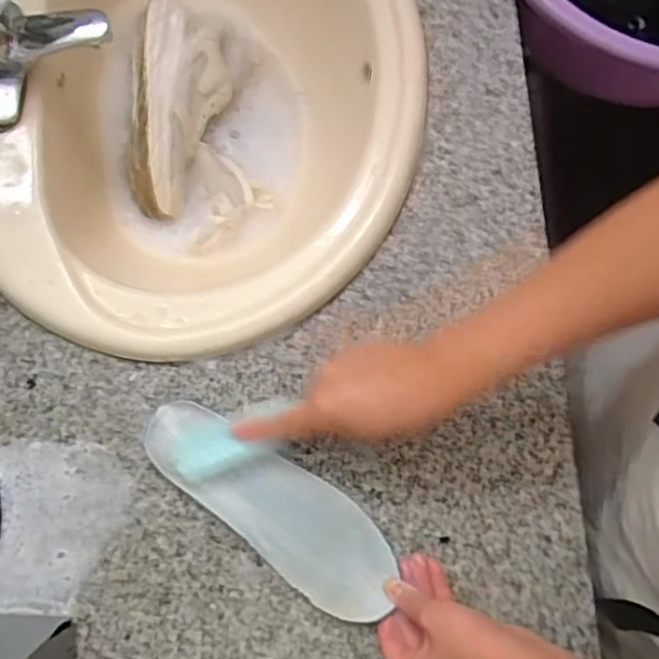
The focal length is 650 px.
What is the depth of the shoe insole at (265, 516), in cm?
51.8
